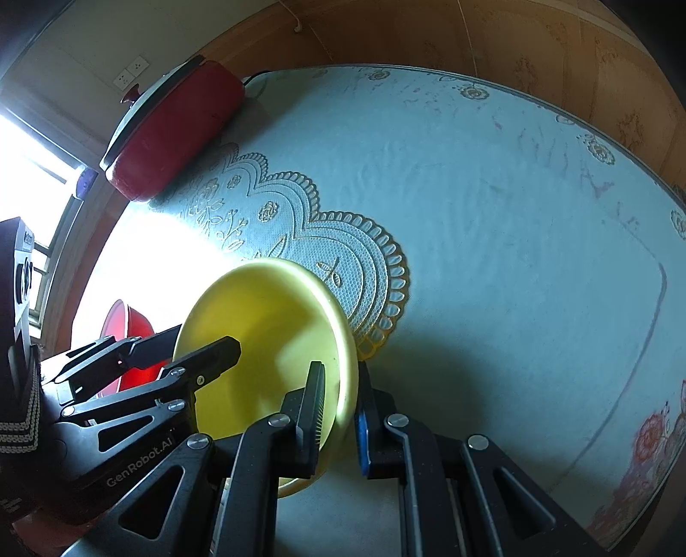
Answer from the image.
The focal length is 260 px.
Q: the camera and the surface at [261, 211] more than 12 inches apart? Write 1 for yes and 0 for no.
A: 0
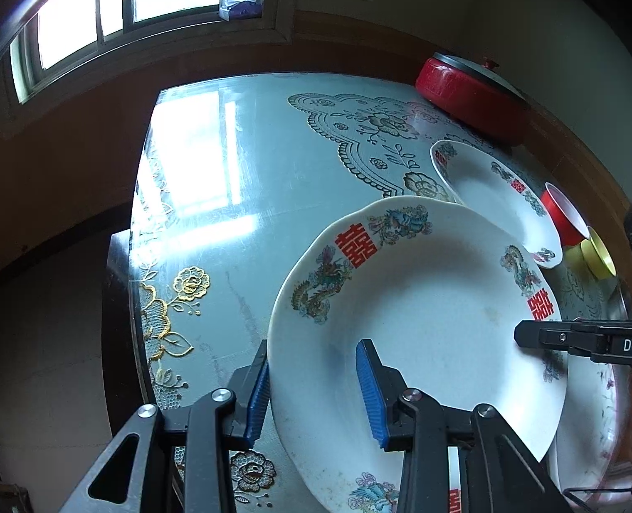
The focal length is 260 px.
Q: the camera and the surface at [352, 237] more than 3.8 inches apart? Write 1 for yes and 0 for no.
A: 1
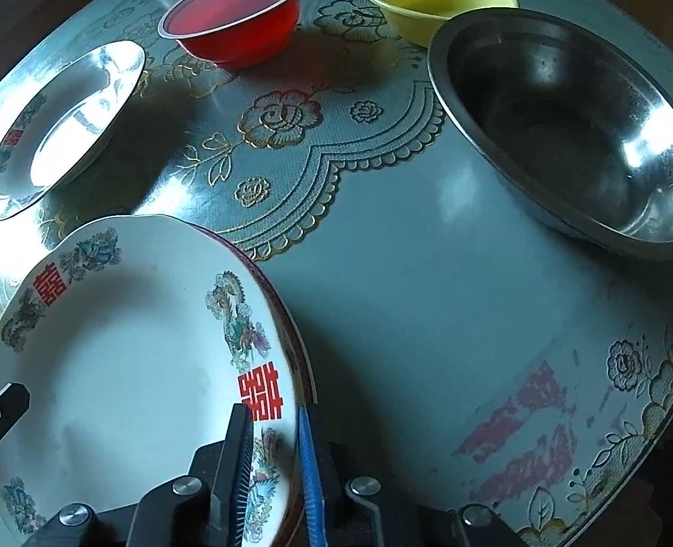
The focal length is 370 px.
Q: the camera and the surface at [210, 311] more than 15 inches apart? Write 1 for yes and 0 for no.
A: 0
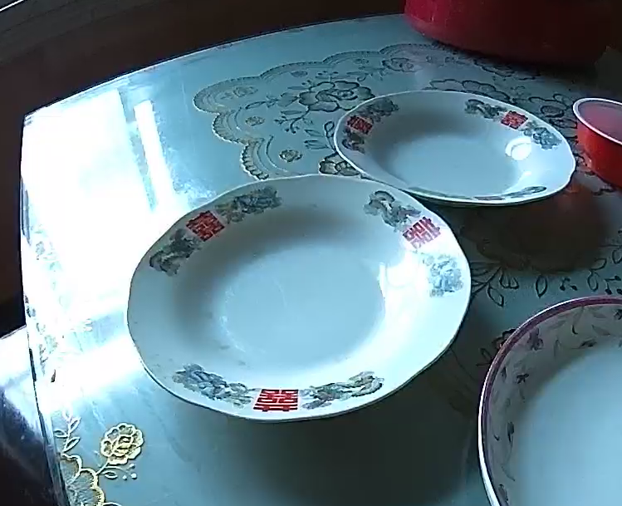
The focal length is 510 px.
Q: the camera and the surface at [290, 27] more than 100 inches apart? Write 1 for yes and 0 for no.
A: 0
